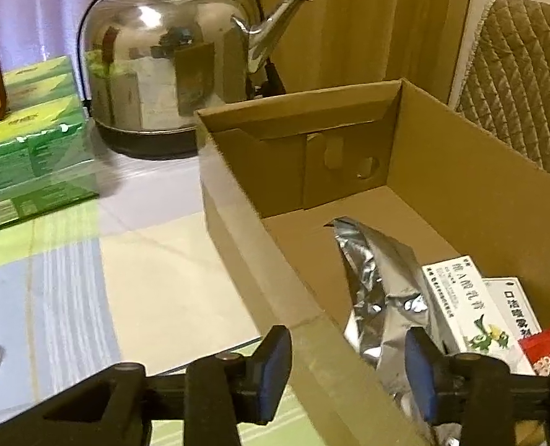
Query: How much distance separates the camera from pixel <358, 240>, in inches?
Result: The camera sees pixel <358, 240> at a depth of 12.2 inches.
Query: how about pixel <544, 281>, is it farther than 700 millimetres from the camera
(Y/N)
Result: N.
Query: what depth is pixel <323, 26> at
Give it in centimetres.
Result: Relative to the camera, pixel <323, 26> sits at a depth of 72.8 centimetres.
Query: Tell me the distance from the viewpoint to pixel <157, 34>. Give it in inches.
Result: The camera sees pixel <157, 34> at a depth of 19.4 inches.
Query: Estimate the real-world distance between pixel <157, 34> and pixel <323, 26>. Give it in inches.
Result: Pixel <157, 34> and pixel <323, 26> are 13.3 inches apart.
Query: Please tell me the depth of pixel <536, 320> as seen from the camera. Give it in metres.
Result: The depth of pixel <536, 320> is 0.310 metres.
